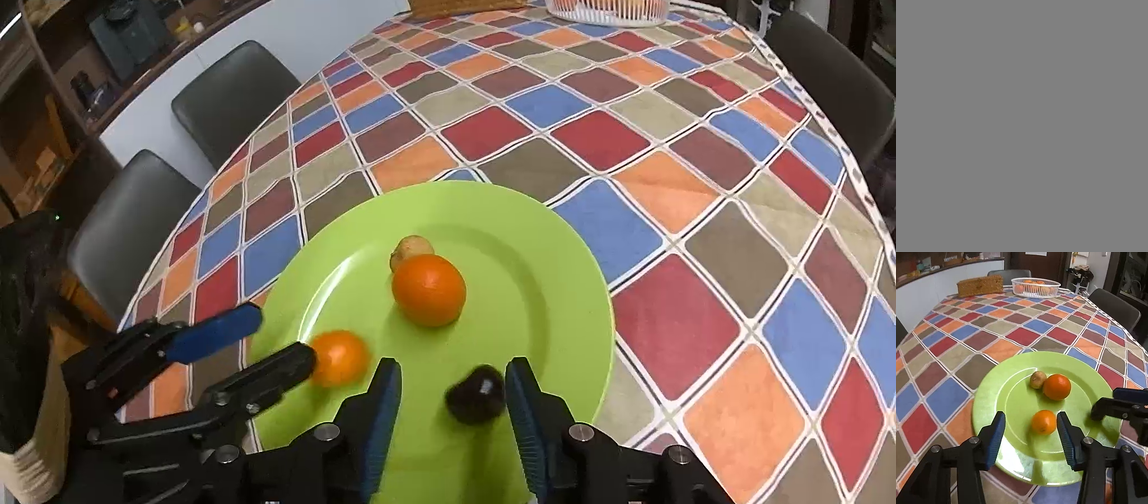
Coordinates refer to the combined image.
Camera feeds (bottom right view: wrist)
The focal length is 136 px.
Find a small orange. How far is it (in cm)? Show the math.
Position in the image: (1043, 422)
Edge pixels: (1043, 409), (1043, 435)
Span in pixels = 435 - 409 = 26 px
True span: about 3.0 cm
Distance from the camera = focal length * true span / span in pixels = 136 * 3.0 / 26 = 15.7 cm
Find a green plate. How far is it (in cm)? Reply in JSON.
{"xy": [993, 402], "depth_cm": 18.4}
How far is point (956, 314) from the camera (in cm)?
41.4
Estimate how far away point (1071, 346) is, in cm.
31.1
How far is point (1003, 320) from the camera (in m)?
0.378
